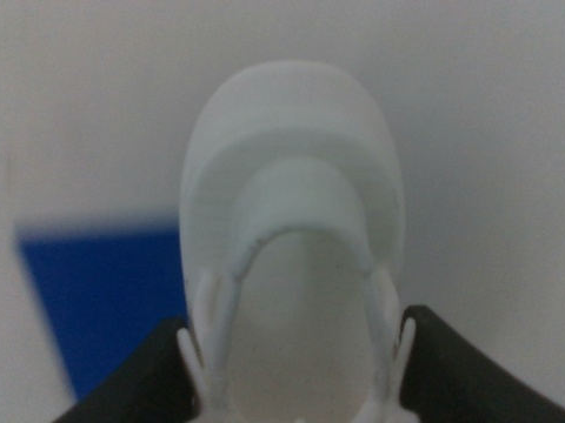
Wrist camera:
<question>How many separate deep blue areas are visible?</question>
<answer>One deep blue area.</answer>
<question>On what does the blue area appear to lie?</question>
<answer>The blue area appears to lie on a pale grey or whitish surface.</answer>
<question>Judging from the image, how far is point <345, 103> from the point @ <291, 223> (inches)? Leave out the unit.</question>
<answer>1.9</answer>
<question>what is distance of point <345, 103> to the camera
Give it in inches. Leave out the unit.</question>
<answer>6.5</answer>
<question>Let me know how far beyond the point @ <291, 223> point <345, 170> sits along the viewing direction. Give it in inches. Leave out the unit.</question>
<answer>1.1</answer>
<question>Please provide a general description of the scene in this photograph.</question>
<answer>A blurry, whitish form with a rounded top and an arch-shaped front fills the centre of the view, with dark parts on either side at the bottom. Behind it is a pale grey background, with a straight-edged, deep blue area at the lower left.</answer>
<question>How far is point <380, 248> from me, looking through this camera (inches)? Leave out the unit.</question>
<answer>7.3</answer>
